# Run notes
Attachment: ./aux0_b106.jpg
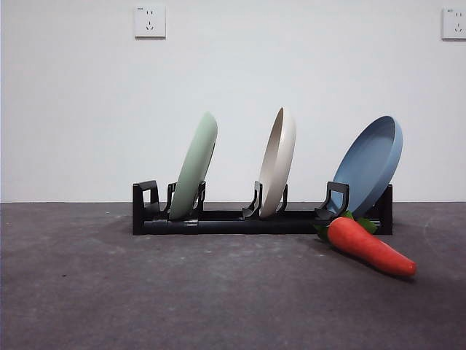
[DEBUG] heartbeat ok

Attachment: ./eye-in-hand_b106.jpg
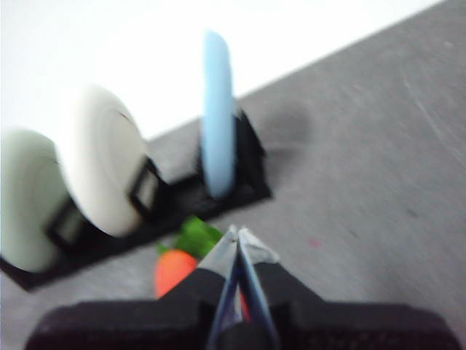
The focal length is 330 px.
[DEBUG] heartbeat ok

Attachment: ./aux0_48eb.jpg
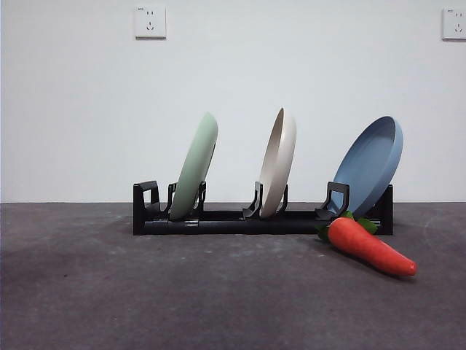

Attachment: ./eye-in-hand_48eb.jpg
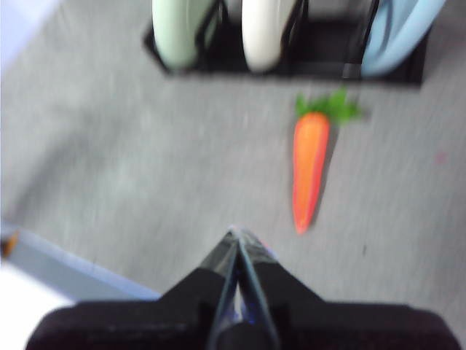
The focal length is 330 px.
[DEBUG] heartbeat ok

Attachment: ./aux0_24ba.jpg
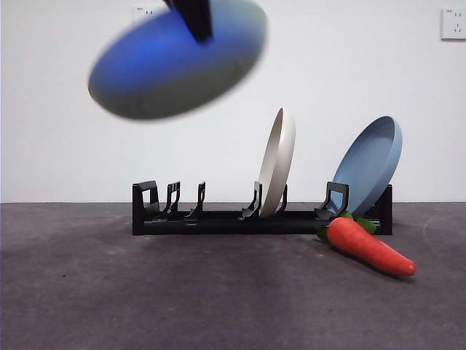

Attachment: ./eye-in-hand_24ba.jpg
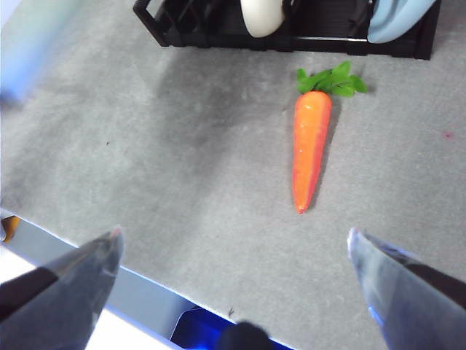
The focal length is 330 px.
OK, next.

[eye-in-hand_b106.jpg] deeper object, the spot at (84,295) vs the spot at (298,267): The spot at (84,295)
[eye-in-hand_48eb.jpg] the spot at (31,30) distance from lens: 32 in
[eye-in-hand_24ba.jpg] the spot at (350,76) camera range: 15 in
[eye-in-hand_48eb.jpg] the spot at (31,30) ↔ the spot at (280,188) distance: 31 in
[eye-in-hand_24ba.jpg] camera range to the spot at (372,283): 5 in
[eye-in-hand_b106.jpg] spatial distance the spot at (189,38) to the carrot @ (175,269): 21 in
